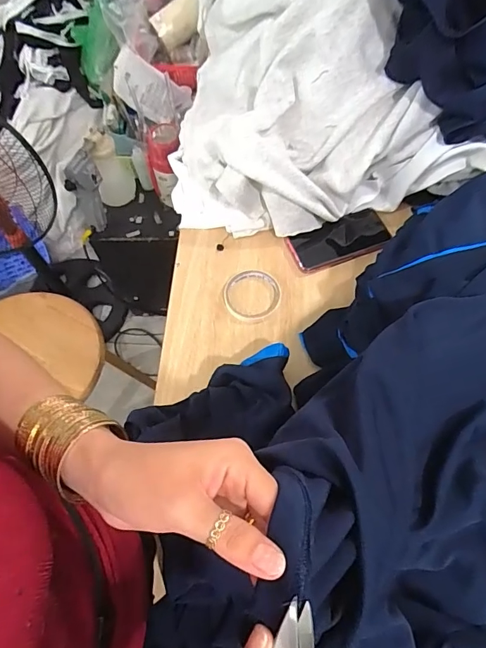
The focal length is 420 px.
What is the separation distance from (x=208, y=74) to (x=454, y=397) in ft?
2.440

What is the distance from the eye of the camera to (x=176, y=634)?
1.430ft

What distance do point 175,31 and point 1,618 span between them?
55.15 inches

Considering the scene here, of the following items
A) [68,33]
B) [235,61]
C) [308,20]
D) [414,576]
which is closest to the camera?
[414,576]

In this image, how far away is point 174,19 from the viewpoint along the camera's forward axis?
1187 mm

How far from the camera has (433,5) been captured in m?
0.522

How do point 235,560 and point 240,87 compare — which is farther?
point 240,87

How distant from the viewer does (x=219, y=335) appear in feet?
2.087

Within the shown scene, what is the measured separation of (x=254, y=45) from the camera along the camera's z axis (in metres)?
0.742

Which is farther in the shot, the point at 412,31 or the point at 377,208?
the point at 377,208

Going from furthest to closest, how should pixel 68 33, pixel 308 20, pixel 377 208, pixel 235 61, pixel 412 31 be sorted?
pixel 68 33
pixel 235 61
pixel 377 208
pixel 308 20
pixel 412 31

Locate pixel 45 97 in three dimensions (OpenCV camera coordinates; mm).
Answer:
(-647, -742, 1522)

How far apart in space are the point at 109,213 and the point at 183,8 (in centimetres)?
55.3

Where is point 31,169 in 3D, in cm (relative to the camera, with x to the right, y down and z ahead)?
(-62.4, -45.0, 135.1)

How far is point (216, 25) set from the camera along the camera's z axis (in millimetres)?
885

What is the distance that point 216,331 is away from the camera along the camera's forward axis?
25.18 inches

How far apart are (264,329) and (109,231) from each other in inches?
26.85

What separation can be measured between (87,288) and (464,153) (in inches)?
52.11

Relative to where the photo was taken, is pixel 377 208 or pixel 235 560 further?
pixel 377 208

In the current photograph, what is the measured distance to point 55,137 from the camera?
148.8 centimetres

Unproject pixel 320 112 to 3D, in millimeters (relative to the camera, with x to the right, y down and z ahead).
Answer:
(124, -317, 664)

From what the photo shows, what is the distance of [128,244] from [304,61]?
2.219 feet

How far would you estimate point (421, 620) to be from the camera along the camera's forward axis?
336mm
